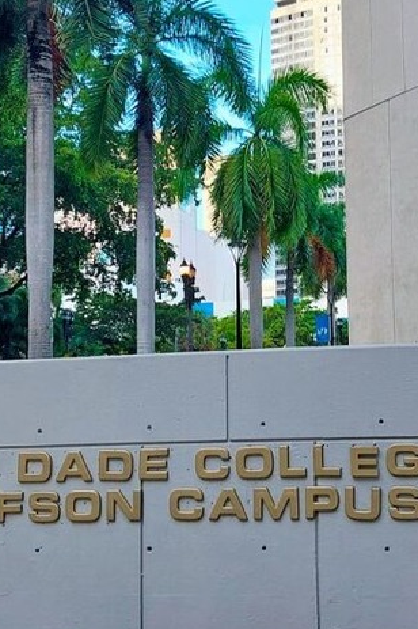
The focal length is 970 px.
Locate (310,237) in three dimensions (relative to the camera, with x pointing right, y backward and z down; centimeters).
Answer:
(420, -4003, -321)

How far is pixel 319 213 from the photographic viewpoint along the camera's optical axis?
42.4 metres

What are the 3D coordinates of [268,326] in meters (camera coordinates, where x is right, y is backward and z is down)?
(4.80, -78.35, 0.99)

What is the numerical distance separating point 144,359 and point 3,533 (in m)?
1.38

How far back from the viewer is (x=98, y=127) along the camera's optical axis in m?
23.8

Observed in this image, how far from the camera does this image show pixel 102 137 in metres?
23.8

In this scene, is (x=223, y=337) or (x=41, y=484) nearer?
(x=41, y=484)

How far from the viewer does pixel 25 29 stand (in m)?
22.5

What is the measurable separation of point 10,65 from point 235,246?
9.61 m

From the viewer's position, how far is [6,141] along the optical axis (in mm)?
31687

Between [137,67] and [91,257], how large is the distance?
13535mm

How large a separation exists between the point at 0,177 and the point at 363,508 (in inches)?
1177

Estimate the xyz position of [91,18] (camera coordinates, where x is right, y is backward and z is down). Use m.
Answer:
(-2.44, -20.47, -6.19)

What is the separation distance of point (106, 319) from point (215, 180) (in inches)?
551

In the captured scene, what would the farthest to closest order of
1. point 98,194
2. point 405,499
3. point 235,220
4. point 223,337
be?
point 223,337, point 98,194, point 235,220, point 405,499

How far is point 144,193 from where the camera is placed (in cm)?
2564

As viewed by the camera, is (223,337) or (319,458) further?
(223,337)

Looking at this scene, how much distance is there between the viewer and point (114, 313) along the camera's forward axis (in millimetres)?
43030

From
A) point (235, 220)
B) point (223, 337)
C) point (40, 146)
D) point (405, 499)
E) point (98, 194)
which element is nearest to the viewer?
point (405, 499)

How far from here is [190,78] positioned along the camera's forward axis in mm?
25032

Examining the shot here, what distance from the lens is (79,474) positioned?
5883 millimetres

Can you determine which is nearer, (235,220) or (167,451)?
(167,451)

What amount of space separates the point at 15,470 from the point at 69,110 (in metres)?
30.9
